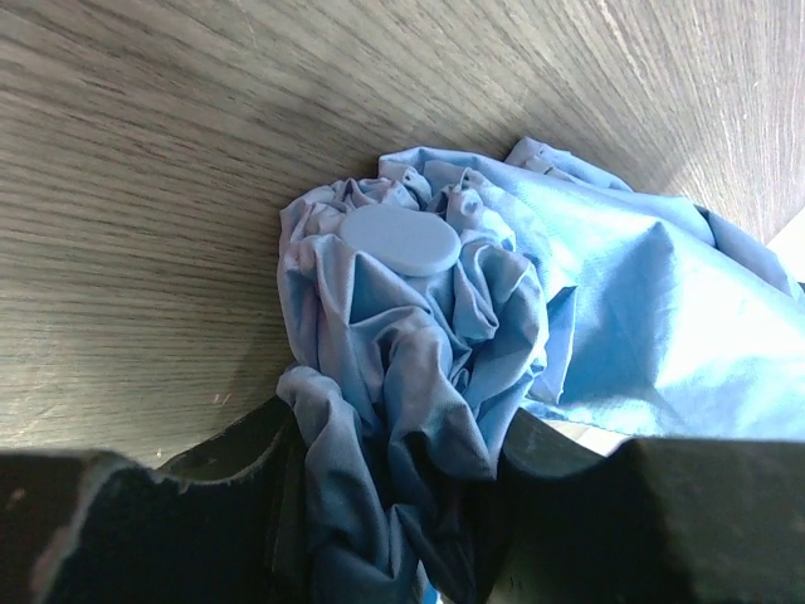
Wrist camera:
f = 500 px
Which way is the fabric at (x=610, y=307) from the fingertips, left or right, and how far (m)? 0.064 right
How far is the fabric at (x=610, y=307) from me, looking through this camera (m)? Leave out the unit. 0.143
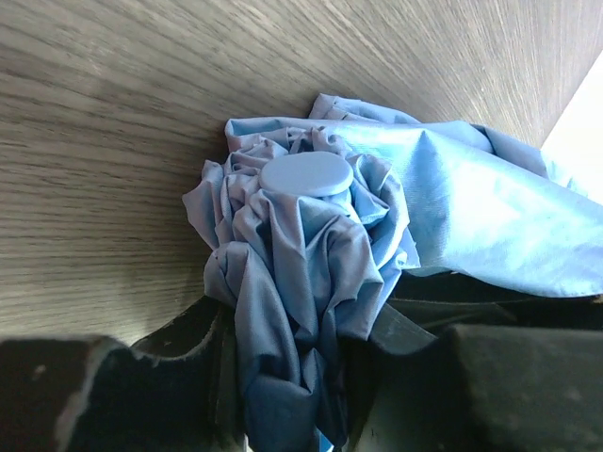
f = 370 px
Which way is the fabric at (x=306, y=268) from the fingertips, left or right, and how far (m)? 0.004 right
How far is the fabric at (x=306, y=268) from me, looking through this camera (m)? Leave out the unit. 0.090
